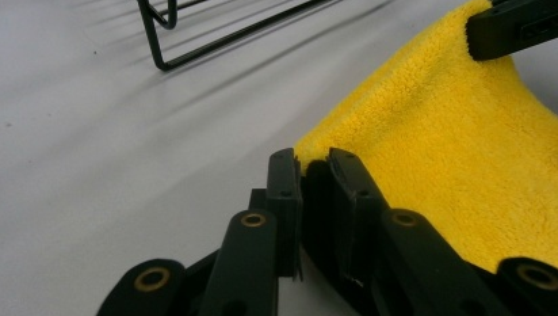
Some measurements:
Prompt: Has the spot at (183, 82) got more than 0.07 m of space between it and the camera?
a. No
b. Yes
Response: b

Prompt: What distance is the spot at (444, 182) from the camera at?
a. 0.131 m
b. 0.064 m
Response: a

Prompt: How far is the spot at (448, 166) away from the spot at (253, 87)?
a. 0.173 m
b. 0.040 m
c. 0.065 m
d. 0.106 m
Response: d

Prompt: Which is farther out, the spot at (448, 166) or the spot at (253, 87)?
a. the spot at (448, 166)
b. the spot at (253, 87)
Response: b

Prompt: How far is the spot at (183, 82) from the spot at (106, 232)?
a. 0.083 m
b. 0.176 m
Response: a

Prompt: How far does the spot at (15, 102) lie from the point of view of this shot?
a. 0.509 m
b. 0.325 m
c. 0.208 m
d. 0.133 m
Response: d

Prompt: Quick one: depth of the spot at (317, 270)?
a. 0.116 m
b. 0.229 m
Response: a

